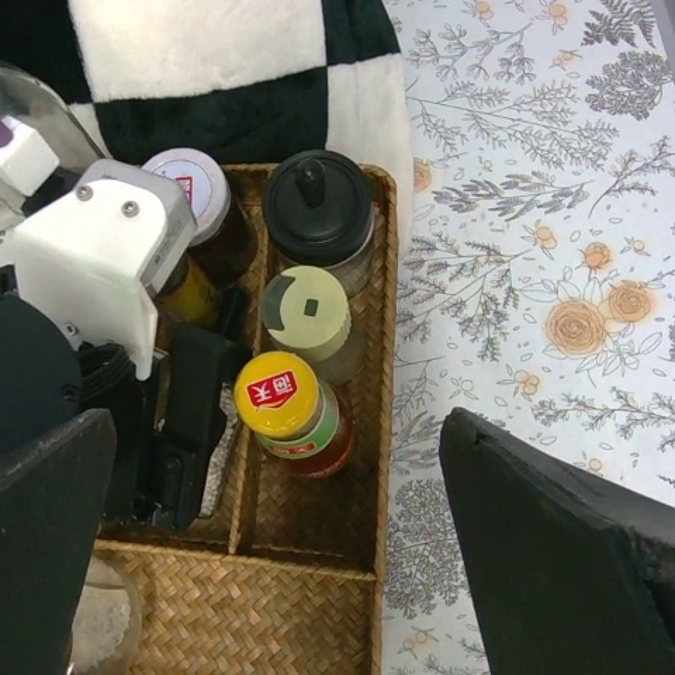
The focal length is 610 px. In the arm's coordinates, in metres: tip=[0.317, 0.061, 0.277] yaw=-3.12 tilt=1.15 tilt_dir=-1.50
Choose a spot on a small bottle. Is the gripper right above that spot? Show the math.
Small bottle: pixel (294, 411)
Where the gripper would land: (321, 469)
Error right in the picture ≈ -0.006 m
Error up in the picture ≈ 0.019 m
Picture right, in the arm's axes = (cos(yaw), sin(yaw)) = (cos(-3.12), sin(-3.12)) = (-1.000, -0.022)
Picture up, in the arm's axes = (-sin(yaw), cos(yaw)) = (0.022, -1.000)
Move = error right × picture right + error up × picture up = -0.006 × (-1.000, -0.022) + 0.019 × (0.022, -1.000) = (0.006, -0.019) m
New position = tip + move = (0.317, 0.061) + (0.006, -0.019) = (0.323, 0.042) m
Length of the move = √(0.006² + (-0.019)²) = 0.01992 m
Lined up (within 0.02 m)? 0.01992 < 0.02, so yes
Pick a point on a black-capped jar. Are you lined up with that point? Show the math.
Black-capped jar: pixel (318, 210)
Where the gripper would land: (321, 469)
Error right in the picture ≈ 0.004 m
Error up in the picture ≈ 0.139 m
Picture right, in the arm's axes = (cos(yaw), sin(yaw)) = (cos(-3.12), sin(-3.12)) = (-1.000, -0.022)
Picture up, in the arm's axes = (-sin(yaw), cos(yaw)) = (0.022, -1.000)
Move = error right × picture right + error up × picture up = 0.004 × (-1.000, -0.022) + 0.139 × (0.022, -1.000) = (-0.001, -0.139) m
New position = tip + move = (0.317, 0.061) + (-0.001, -0.139) = (0.316, -0.078) m
Length of the move = √((-0.001)² + (-0.139)²) = 0.139 m
Lined up (within 0.02 m)? 0.139 ≥ 0.02, so no
